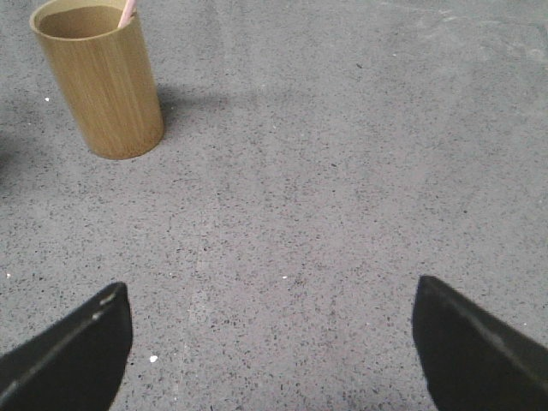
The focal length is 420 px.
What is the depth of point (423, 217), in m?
0.377
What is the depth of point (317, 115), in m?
0.466
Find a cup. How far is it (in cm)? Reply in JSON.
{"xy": [98, 59], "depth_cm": 32.8}
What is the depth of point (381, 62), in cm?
53.2
